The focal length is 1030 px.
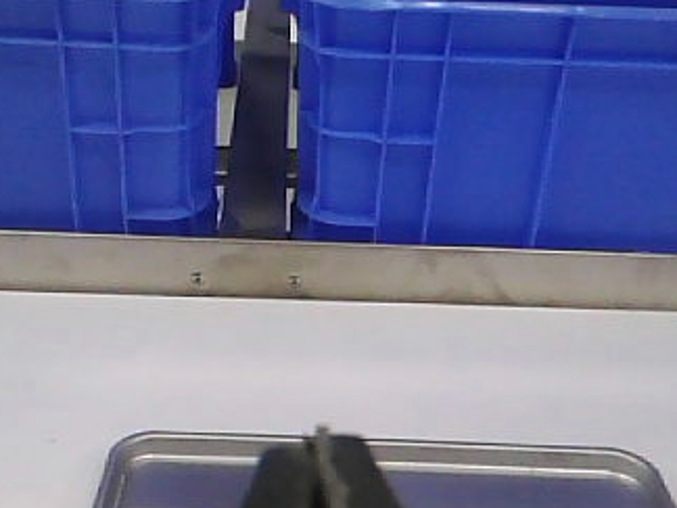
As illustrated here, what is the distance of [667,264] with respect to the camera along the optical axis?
612 mm

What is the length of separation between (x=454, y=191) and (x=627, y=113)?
10.3cm

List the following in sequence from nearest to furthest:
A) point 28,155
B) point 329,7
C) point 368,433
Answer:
point 368,433
point 329,7
point 28,155

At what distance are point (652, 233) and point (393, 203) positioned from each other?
154 mm

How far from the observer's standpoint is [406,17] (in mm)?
532

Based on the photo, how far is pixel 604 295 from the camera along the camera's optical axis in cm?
61.9

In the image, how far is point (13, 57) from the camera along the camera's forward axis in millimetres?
540

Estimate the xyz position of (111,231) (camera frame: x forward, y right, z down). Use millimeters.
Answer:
(600, -133, -14)

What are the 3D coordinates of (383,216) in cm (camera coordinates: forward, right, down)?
(60.2, 2.6, -2.2)

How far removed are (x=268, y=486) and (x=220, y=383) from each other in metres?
0.422

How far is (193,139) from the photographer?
0.580 m

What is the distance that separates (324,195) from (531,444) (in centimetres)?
20.0

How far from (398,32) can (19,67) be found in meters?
0.202

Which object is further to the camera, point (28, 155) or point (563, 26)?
point (28, 155)

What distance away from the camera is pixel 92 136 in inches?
22.30

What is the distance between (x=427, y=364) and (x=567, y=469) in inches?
4.14

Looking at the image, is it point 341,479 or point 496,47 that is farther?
point 496,47

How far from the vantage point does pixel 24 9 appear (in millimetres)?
525

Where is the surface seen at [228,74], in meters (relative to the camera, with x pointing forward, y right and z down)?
(0.784, -0.084, -0.138)

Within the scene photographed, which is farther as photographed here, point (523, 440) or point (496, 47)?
point (496, 47)

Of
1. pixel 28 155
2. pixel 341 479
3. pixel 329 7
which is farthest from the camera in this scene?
pixel 28 155

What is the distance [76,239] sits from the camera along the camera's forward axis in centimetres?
59.1

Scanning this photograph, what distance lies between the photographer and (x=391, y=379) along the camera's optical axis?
53.1 cm
